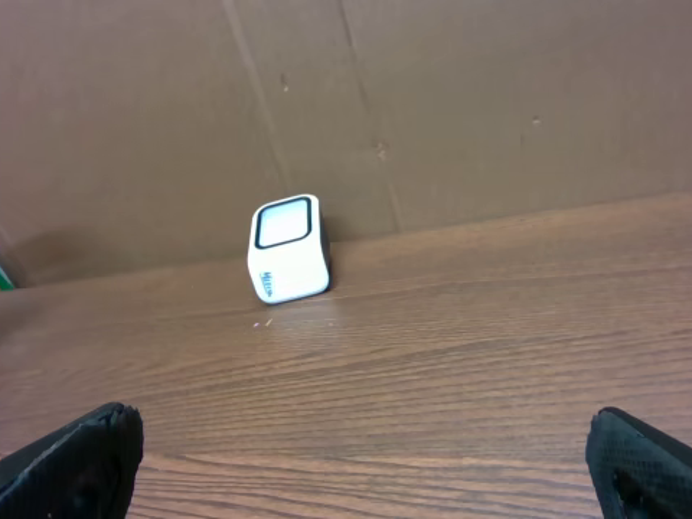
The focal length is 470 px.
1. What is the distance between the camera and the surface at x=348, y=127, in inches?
23.8
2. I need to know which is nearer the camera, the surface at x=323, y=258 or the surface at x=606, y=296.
surface at x=606, y=296
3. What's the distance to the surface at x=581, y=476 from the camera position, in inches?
10.5
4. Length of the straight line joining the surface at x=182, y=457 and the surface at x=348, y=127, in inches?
16.6
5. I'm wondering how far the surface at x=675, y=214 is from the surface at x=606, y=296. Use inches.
6.9
